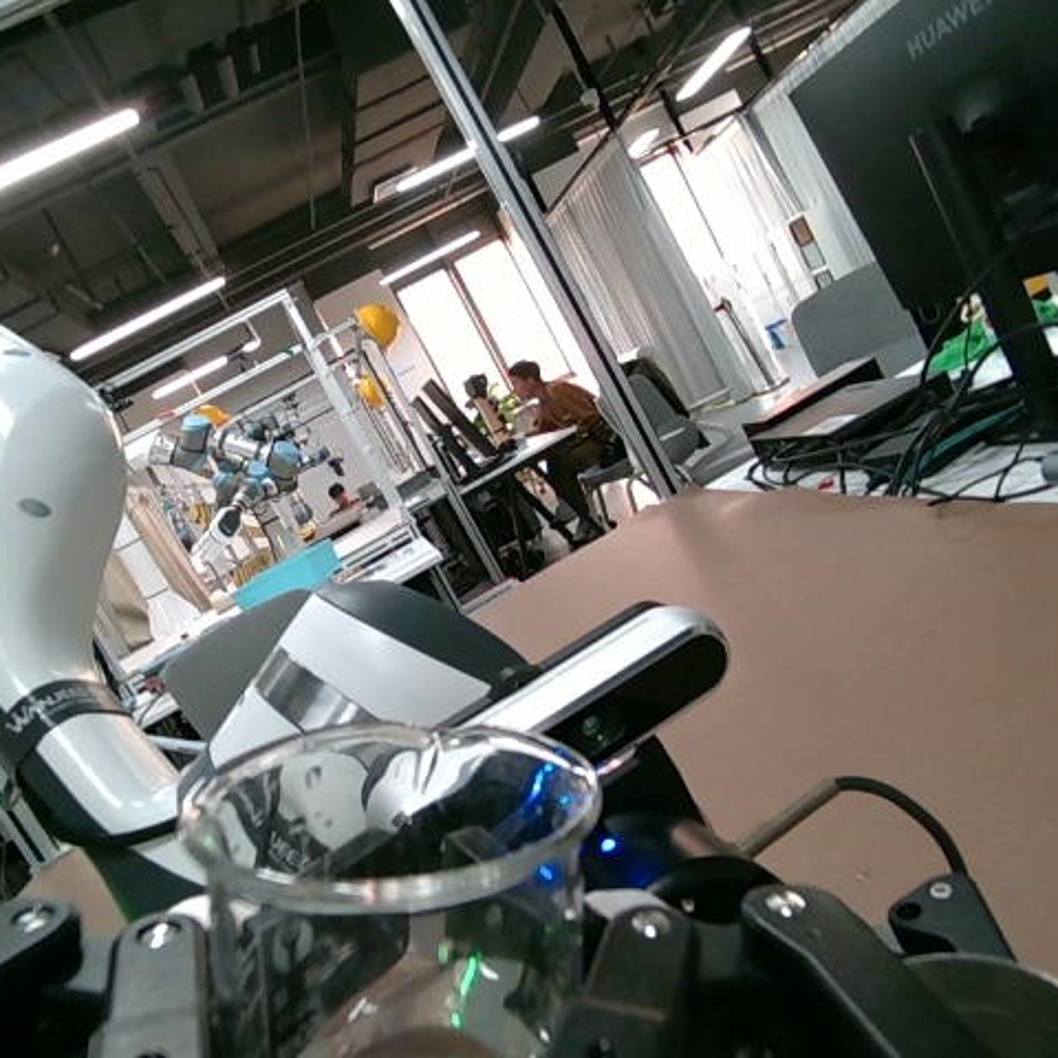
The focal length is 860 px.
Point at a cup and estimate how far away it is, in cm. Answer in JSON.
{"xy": [338, 909], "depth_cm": 9.7}
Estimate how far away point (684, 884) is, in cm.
18.7
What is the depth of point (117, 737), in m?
0.363
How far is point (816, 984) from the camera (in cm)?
9.3
